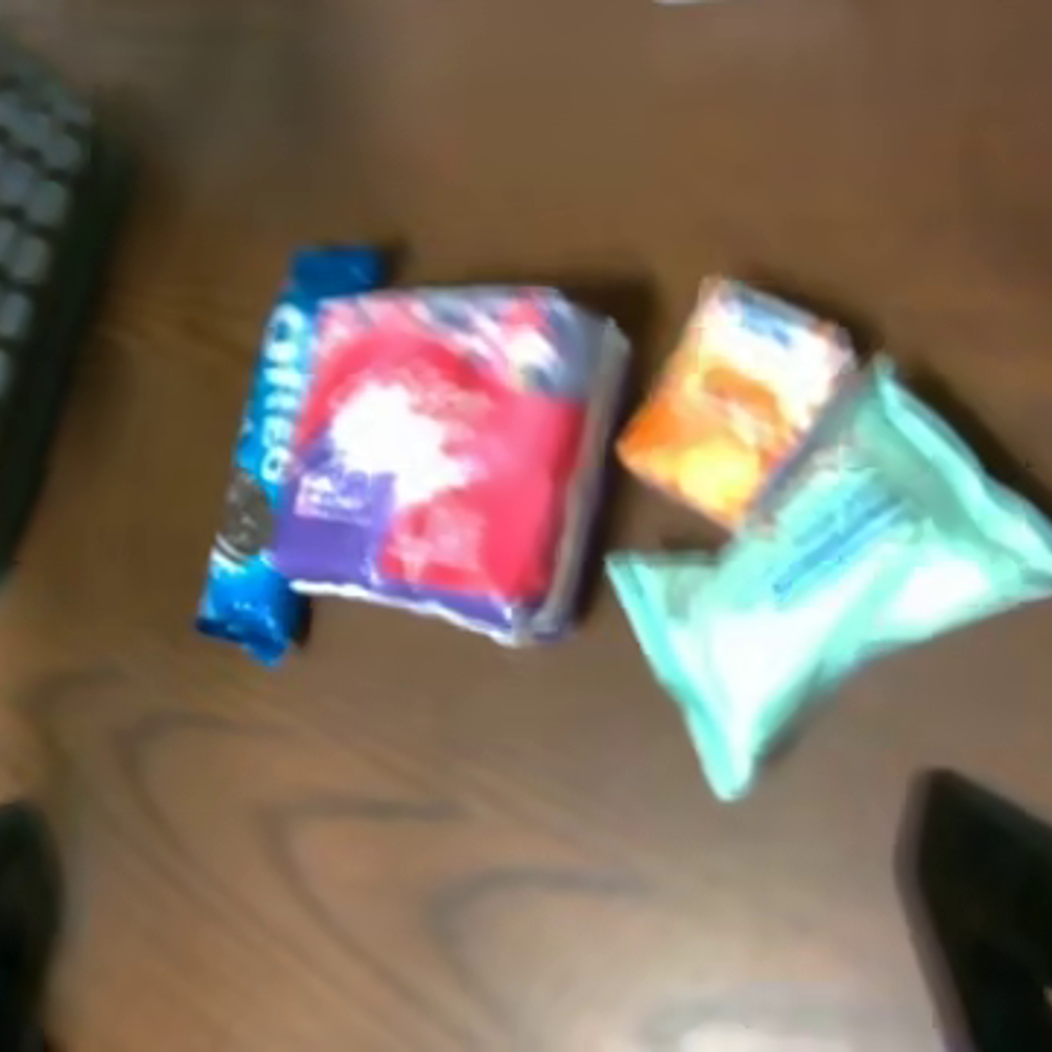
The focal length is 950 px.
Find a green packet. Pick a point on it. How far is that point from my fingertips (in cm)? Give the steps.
Where the fingertips would meet: pixel (454, 870), depth ≈ 9.5 cm
Green packet: pixel (889, 550), depth ≈ 27.3 cm
Forward = object depth − fingertip depth = 27.3 − 9.5 = 17.8 cm
Right of the fingertips ≈ 12.5 cm
Down from the fingertips ≈ -2.7 cm
Straight-line distance = √(forward² + right² + down²) = √(17.8² + 12.5² + (-2.7)²) = 21.9 cm
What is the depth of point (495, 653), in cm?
38.4
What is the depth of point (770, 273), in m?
0.35
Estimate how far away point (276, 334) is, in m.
0.45
